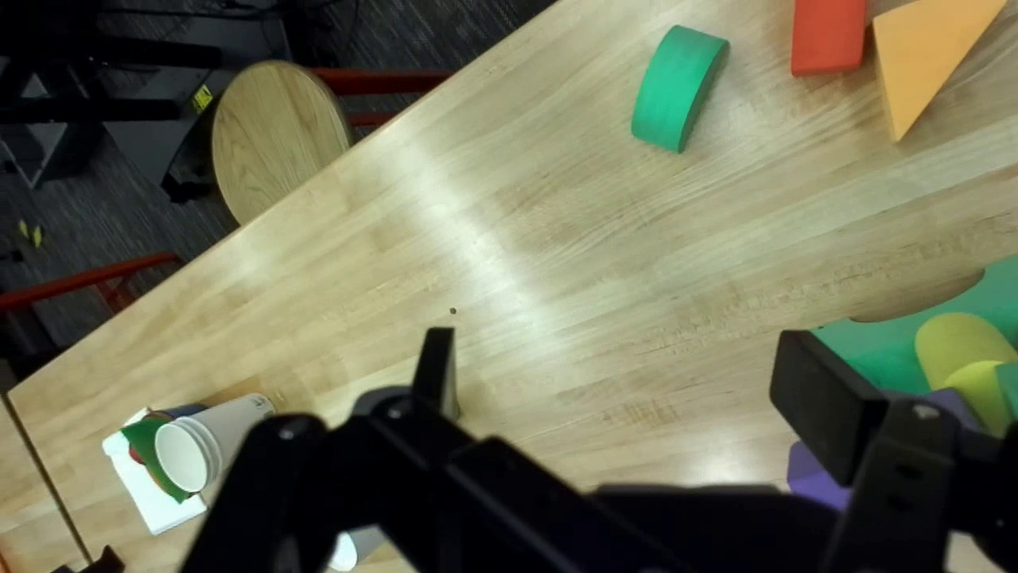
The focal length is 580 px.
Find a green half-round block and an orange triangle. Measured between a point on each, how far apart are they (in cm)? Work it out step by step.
Green half-round block: at (690, 54), depth ≈ 37.8 cm
Orange triangle: at (927, 33), depth ≈ 32.0 cm
Difference in the image plane ≈ 11.2 cm
Depth difference = 37.8 - 32.0 = 5.8 cm
Distance = √(difference in the image plane² + depth difference²) = √(11.2² + 5.8²) = 12.6 cm
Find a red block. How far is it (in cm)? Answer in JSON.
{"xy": [829, 26], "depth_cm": 33.7}
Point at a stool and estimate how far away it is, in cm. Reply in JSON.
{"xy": [281, 126], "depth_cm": 98.2}
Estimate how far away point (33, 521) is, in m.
1.079
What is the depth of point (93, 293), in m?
2.475
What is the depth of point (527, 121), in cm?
47.0
